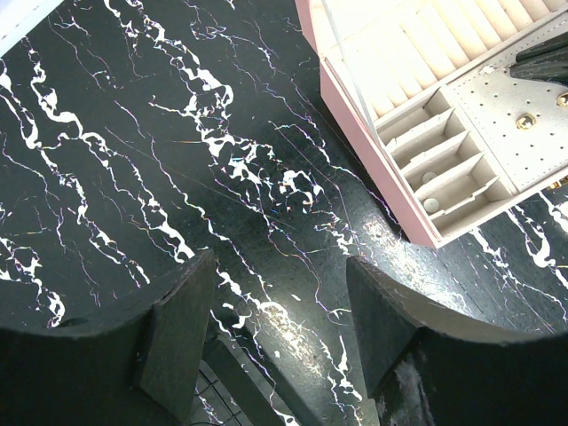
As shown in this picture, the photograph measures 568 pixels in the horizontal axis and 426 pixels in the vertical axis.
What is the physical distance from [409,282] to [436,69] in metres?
0.189

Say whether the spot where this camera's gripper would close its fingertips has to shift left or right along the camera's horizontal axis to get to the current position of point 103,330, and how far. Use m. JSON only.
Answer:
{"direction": "left", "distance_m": 0.031}

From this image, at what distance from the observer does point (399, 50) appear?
27.3 cm

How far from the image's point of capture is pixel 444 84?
0.848ft

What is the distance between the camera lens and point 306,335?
0.340 metres

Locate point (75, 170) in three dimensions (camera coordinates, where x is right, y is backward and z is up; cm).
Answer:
(-22.8, -37.3, 4.9)

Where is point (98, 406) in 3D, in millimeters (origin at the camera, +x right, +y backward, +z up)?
(-34, -62, -34)

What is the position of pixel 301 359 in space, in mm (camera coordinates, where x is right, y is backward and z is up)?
(16, -340, -142)

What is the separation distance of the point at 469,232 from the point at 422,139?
0.113 metres

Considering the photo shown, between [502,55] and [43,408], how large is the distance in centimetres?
32.4

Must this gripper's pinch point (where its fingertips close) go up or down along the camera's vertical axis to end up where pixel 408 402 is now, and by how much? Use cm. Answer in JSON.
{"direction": "down", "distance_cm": 2.2}

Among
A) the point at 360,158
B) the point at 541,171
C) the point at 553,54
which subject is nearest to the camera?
the point at 553,54

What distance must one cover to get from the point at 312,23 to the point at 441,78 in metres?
0.105

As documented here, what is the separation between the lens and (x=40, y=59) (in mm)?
381

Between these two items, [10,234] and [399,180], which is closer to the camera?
[399,180]

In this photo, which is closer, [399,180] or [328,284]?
[399,180]

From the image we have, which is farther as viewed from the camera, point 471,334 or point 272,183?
point 272,183

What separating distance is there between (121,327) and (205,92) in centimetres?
33.2

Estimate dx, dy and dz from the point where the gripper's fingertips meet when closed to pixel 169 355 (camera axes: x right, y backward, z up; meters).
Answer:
(-0.029, 0.058, -0.018)

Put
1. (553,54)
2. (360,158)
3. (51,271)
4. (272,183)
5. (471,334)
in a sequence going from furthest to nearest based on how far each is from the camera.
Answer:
(51,271)
(272,183)
(360,158)
(553,54)
(471,334)

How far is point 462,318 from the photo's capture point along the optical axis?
0.081 meters

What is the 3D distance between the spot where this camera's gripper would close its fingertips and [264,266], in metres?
0.201

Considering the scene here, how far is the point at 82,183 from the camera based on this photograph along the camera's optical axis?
37.2 centimetres

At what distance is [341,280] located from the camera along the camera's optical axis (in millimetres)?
339

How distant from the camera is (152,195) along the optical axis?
1.189 ft

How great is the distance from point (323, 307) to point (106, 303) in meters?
0.228

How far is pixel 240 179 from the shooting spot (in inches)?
13.88
